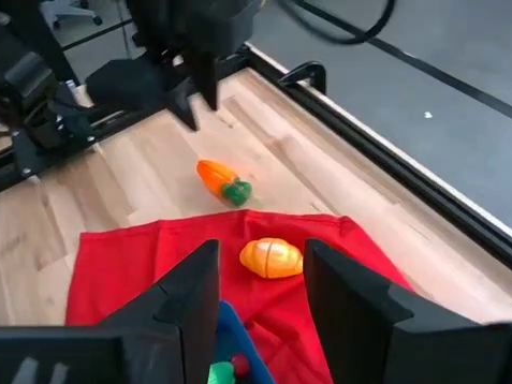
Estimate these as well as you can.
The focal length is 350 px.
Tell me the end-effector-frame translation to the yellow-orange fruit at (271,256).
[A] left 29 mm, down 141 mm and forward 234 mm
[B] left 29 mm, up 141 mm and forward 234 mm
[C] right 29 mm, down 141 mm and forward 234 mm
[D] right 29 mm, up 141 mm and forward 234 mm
[C]
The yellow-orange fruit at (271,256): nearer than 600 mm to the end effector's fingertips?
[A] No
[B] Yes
[B]
